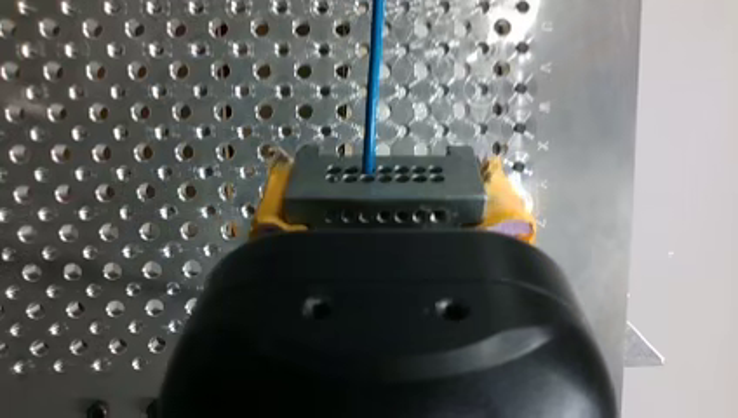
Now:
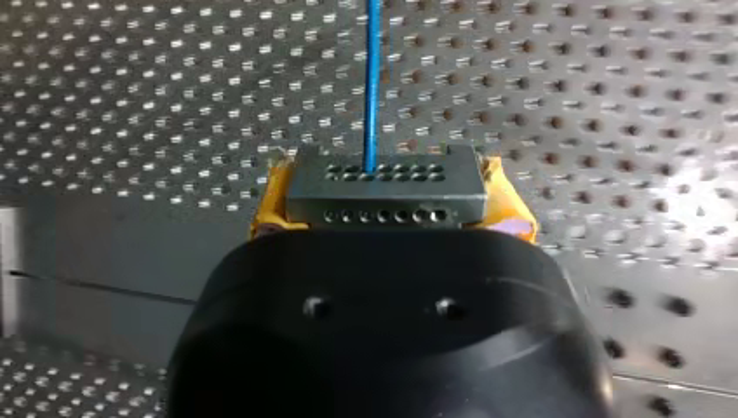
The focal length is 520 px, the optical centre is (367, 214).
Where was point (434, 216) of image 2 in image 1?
moved
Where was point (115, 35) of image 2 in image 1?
out of view
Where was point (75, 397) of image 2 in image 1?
out of view
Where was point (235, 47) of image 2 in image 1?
out of view
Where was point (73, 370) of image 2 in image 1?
out of view
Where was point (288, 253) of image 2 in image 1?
on the gripper
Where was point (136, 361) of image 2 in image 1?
out of view
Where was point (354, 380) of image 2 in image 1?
on the gripper
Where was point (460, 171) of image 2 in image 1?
on the gripper
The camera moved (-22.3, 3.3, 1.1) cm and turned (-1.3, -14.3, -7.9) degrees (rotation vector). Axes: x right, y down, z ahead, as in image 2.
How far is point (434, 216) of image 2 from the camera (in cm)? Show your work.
Match in image 1: it moved, so can't triangulate
Estimated depth ≈ 11.3 cm
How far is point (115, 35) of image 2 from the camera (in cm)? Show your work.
Match in image 1: out of view, so can't triangulate
Estimated depth ≈ 33.9 cm
